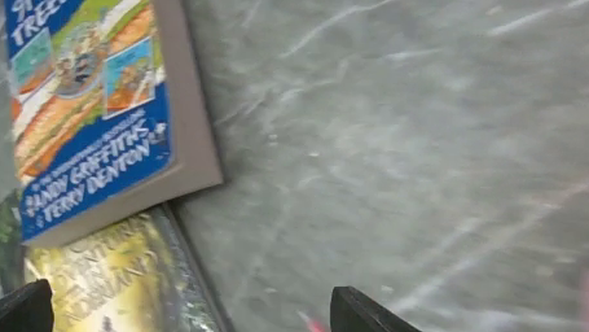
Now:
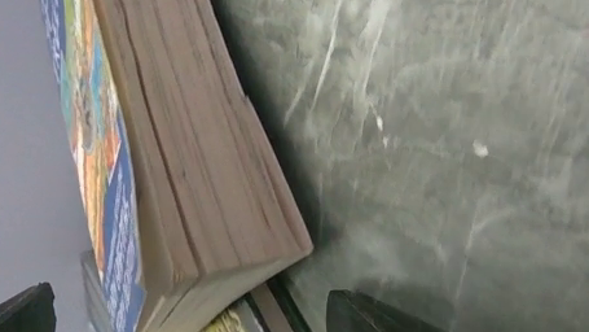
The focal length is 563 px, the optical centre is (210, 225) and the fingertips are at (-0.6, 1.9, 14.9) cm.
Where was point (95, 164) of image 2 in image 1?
[76, 106]
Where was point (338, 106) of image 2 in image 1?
[252, 126]
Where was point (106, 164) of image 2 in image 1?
[107, 107]
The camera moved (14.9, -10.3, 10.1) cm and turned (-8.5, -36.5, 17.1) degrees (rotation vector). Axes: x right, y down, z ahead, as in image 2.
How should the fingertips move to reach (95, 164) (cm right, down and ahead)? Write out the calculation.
In image 1: (76, 106)
Lens distortion: small
With the camera's turn undone = (76, 106) rotated by (8.5, 36.5, -17.1) degrees = (400, -1)
Parallax in x = 400 − 95 = 305 px
Pixels from centre = 400 − 210 = 190 px
Depth = (focal length × move right − pixels from centre × move ahead) ÷ parallax = (563 × 14.9 − 190 × 10.1) ÷ 305 = (8388.7 − 1919) ÷ 305 = 6469.7 ÷ 305 = 21.2 cm
Right of the camera = (x − centre x) × depth ÷ focal length = (95 − 210) × 21.2 ÷ 563 = -4.3 cm
Down from the camera = (y − centre y) × depth ÷ focal length = (164 − 225) × 21.2 ÷ 563 = -2.3 cm
From the fingertips = (right, down, depth) − fingertips = (-4.3, -2.3, 21.2) − (-0.6, 1.9, 14.9) = (-3.7, -4.2, 6.3) cm
Between the fingers? no
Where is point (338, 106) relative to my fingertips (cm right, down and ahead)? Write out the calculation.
In image 1: (252, 126)
Lens distortion: small
With the camera's turn undone = (252, 126) rotated by (8.5, 36.5, -17.1) degrees = (637, -86)
Parallax in x = 637 − 338 = 299 px
Pixels from centre = 637 − 210 = 427 px
Depth = (focal length × move right − pixels from centre × move ahead) ÷ parallax = (563 × 14.9 − 427 × 10.1) ÷ 299 = (8388.7 − 4312.7) ÷ 299 = 4076 ÷ 299 = 13.6 cm
Right of the camera = (x − centre x) × depth ÷ focal length = (338 − 210) × 13.6 ÷ 563 = 3.1 cm
Down from the camera = (y − centre y) × depth ÷ focal length = (106 − 225) × 13.6 ÷ 563 = -2.9 cm
From the fingertips = (right, down, depth) − fingertips = (3.1, -2.9, 13.6) − (-0.6, 1.9, 14.9) = (3.7, -4.8, -1.3) cm
Between the fingers? no
